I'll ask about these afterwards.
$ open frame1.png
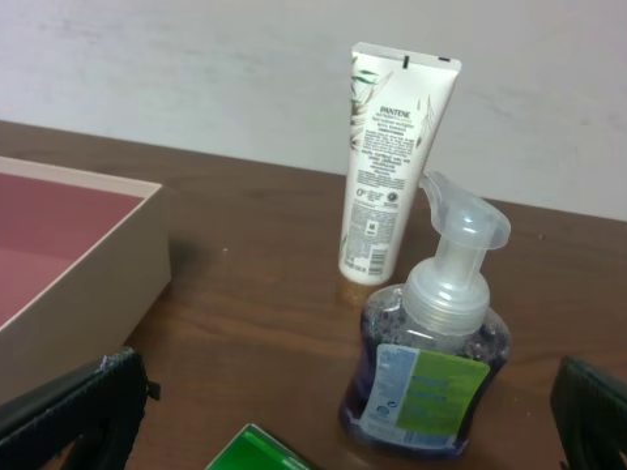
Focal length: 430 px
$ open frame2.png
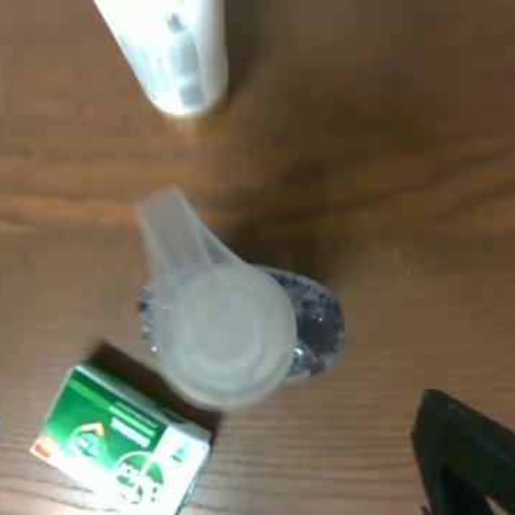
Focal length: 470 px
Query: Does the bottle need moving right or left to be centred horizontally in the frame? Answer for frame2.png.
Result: Right.
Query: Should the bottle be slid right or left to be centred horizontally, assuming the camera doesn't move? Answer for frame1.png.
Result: Left.
